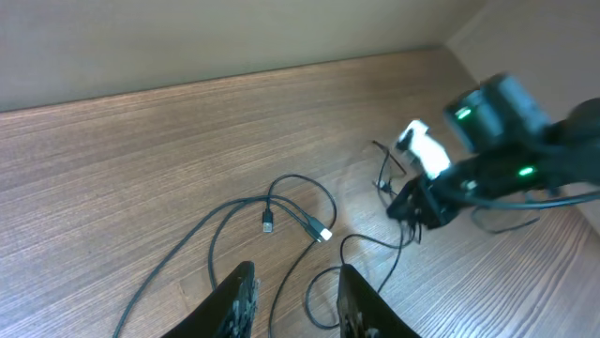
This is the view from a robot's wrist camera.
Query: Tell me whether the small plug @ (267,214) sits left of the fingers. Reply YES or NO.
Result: YES.
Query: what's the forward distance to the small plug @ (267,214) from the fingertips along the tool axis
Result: 302 mm.
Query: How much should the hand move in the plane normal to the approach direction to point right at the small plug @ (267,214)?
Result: Left by 48 mm, down by 183 mm.
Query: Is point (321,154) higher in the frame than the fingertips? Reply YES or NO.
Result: YES.
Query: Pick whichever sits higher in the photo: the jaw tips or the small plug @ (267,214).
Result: The small plug @ (267,214).
